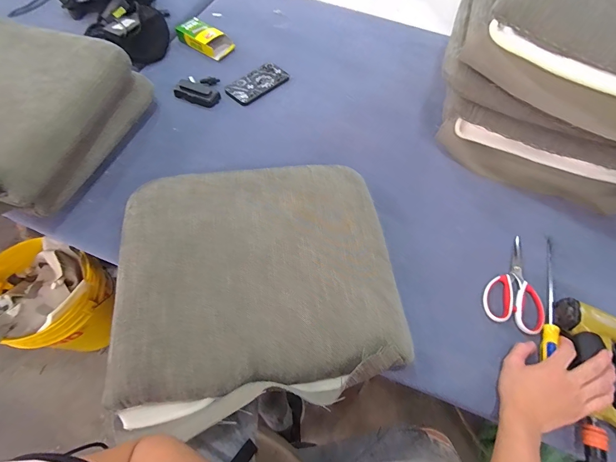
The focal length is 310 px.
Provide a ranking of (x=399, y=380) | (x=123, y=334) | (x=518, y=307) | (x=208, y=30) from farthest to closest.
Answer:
(x=208, y=30), (x=518, y=307), (x=399, y=380), (x=123, y=334)

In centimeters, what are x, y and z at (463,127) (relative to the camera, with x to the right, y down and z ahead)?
(32.8, -21.9, 66.1)

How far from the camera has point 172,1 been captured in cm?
91.8

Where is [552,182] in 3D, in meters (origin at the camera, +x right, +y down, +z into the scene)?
(0.532, -0.106, 0.680)

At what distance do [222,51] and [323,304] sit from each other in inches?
28.23

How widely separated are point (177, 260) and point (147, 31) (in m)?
0.628

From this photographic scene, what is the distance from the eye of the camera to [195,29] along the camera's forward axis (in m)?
0.796

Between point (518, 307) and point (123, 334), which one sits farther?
point (518, 307)

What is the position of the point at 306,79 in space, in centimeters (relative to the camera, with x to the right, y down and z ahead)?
(-0.5, -39.4, 81.3)

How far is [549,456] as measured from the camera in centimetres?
58.1

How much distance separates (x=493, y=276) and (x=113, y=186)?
29.33 inches

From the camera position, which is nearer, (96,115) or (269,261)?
(269,261)

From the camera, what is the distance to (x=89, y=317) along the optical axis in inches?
36.53

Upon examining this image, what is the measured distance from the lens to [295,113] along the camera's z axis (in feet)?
2.523

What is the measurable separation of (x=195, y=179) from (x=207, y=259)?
0.520 ft

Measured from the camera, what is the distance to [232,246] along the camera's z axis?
50.5cm

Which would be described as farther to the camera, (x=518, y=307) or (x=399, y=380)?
(x=518, y=307)

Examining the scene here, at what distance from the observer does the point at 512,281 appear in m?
0.570

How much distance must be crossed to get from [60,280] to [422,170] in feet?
3.419

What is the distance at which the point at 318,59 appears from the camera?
843 mm

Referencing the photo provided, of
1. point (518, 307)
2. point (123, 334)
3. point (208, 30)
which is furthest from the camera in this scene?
point (208, 30)

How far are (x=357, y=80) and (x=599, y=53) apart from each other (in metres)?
0.489

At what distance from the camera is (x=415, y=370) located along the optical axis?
1.626 feet
